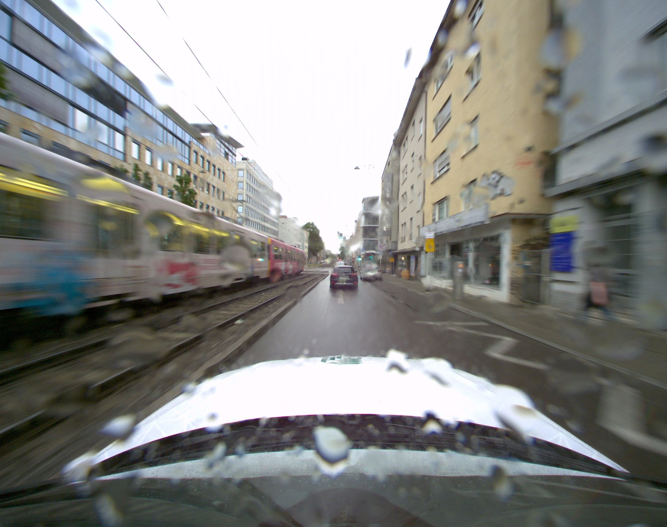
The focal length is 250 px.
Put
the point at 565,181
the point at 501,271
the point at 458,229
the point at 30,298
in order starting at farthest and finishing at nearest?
the point at 458,229, the point at 501,271, the point at 565,181, the point at 30,298

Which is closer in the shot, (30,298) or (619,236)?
(30,298)

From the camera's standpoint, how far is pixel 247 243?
14.3 metres

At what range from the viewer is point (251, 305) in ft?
31.3

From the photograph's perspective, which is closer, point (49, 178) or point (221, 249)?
point (49, 178)

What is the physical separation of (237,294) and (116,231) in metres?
6.98

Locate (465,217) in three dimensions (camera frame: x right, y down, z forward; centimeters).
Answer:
(570, -196, 1114)

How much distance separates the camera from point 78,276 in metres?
5.01

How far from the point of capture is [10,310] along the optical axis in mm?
4220

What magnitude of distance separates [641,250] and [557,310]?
8.05ft

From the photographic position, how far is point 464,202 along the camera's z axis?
42.8ft

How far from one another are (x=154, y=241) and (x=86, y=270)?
209 cm

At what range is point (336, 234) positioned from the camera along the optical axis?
143ft

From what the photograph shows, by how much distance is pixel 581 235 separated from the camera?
21.5 feet

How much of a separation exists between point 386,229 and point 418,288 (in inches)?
647

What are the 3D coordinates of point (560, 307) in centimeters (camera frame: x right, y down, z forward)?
(618, 125, 694)

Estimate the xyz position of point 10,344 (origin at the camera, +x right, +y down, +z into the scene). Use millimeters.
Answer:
(-5756, 1440, 4388)

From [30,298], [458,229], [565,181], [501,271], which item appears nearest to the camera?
[30,298]

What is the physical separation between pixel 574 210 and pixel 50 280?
38.8ft

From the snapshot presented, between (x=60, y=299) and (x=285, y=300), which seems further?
(x=285, y=300)

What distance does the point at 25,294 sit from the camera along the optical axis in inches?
165

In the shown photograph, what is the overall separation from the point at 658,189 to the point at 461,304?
5.23 m

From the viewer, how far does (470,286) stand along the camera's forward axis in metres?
12.1
